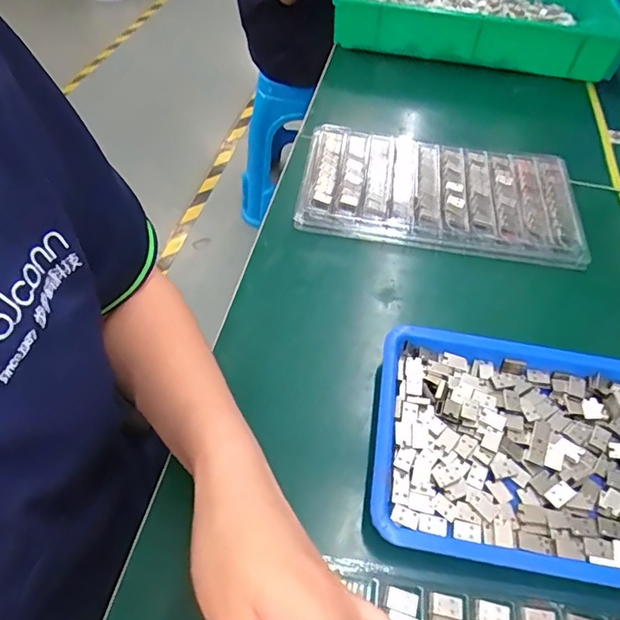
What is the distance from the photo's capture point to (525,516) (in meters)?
0.344

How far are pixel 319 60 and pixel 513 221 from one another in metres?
0.686

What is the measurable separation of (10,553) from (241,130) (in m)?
2.076

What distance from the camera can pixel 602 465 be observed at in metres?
0.369

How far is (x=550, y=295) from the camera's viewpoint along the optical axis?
49.4 cm

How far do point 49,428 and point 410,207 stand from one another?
1.353ft

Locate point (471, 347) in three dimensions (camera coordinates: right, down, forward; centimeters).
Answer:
(13.3, 3.1, 41.9)

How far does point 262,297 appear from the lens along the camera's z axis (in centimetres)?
47.3

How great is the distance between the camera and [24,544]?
22.8 centimetres

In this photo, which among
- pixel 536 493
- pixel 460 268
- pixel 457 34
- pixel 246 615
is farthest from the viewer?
pixel 457 34

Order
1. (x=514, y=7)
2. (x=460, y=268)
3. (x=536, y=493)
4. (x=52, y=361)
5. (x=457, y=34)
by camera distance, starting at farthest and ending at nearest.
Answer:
(x=514, y=7)
(x=457, y=34)
(x=460, y=268)
(x=536, y=493)
(x=52, y=361)

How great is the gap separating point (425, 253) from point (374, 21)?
0.480 meters

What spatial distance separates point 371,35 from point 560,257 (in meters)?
0.507

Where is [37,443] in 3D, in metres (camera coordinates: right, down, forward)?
(-0.125, 0.061, 0.233)

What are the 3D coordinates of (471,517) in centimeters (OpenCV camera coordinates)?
(10.9, 14.0, 34.4)

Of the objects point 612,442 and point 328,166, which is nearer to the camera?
point 612,442

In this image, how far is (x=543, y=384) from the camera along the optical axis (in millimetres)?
411

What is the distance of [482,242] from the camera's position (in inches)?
20.19

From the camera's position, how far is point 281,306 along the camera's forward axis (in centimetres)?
46.8

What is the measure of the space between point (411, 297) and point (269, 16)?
2.949 feet

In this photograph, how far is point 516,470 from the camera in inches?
14.35

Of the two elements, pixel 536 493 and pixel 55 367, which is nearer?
pixel 55 367

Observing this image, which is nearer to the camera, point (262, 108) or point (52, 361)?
point (52, 361)
